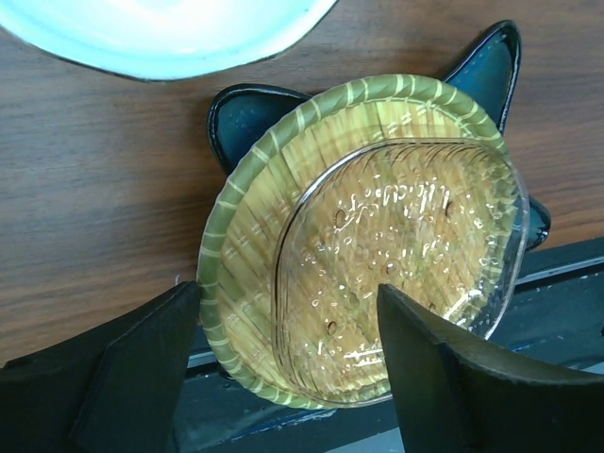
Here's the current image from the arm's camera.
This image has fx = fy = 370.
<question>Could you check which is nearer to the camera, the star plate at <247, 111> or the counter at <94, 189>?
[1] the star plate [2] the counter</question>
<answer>1</answer>
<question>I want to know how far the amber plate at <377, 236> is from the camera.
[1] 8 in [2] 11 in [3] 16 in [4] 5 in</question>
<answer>1</answer>
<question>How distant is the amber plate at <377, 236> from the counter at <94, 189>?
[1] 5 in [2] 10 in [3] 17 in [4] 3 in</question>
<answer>1</answer>
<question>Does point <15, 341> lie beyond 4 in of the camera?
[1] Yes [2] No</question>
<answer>1</answer>
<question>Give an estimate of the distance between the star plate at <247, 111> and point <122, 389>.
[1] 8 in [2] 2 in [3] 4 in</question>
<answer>3</answer>
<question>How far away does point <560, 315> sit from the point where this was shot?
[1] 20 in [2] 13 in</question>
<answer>2</answer>
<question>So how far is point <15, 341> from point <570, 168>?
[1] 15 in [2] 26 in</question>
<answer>1</answer>
